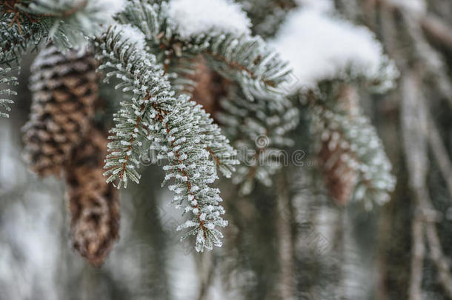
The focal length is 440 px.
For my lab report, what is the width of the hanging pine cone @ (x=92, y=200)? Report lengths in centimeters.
About 3.2cm
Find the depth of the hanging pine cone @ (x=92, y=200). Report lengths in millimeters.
About 296mm
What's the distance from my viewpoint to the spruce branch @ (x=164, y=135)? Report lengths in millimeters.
About 209mm
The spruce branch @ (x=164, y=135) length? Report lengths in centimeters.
About 11.3cm
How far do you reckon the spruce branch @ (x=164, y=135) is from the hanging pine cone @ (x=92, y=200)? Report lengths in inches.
About 4.5in
